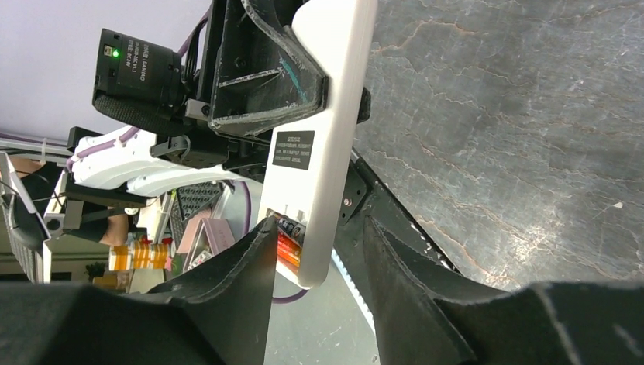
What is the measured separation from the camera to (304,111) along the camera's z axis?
0.142m

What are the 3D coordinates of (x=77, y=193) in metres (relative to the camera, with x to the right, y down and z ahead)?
(-0.315, 0.014, 0.428)

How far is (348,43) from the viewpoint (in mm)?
134

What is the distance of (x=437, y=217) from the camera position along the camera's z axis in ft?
1.108

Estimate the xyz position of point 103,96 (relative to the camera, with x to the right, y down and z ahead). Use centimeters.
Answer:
(-15.2, -6.0, 23.1)

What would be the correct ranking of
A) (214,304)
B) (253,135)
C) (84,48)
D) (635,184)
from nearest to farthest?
(214,304)
(253,135)
(635,184)
(84,48)

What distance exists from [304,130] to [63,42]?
0.586m

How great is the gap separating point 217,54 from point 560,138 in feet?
0.844

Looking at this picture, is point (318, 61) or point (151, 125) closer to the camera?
point (318, 61)

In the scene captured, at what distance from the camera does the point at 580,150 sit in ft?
0.807

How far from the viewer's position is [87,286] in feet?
0.112

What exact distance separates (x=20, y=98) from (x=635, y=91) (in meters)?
0.786

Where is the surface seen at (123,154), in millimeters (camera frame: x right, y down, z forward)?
(-222, -31, 374)

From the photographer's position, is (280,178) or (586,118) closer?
(280,178)

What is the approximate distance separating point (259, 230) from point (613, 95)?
268 mm

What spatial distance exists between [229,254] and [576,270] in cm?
25.8

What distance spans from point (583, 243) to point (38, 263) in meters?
0.842

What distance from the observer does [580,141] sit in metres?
0.247

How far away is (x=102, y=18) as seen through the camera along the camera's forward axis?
527mm

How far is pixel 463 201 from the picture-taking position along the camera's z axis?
0.317m

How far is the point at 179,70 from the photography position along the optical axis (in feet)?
0.822

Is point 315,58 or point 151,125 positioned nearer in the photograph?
point 315,58

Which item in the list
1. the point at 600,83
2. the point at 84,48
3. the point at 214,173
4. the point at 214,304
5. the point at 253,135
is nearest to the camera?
the point at 214,304
